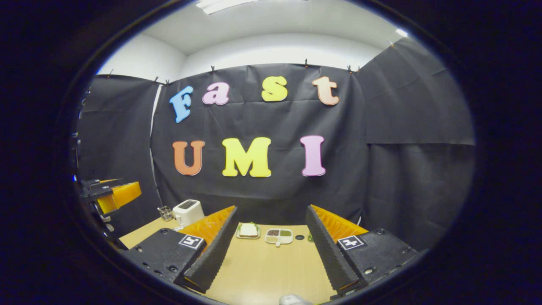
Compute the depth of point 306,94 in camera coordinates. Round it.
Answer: I'd estimate 90 centimeters.
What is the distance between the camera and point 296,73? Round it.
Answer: Somewhere near 91 centimeters.
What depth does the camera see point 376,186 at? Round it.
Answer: Estimated at 73 centimeters.
